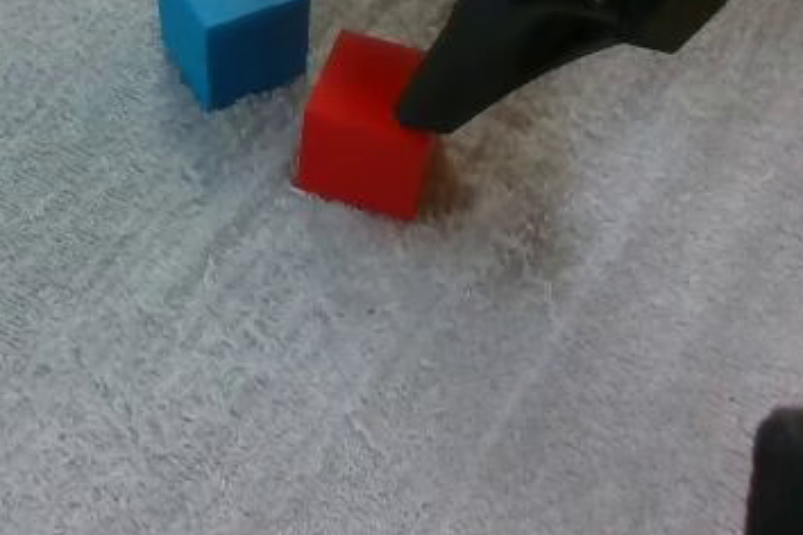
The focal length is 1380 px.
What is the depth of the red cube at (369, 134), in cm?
42.7
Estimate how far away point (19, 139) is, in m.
0.452
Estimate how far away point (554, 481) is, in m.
0.369
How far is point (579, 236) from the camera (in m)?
0.423
